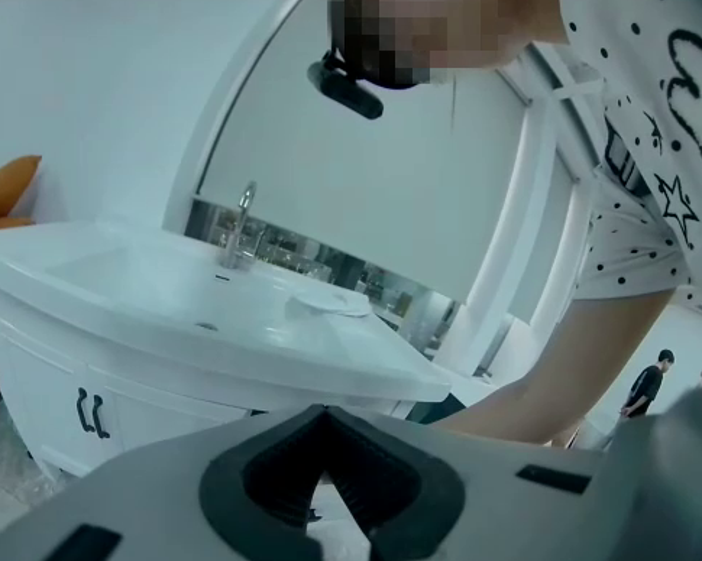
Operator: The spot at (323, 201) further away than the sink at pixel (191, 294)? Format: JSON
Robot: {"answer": true}
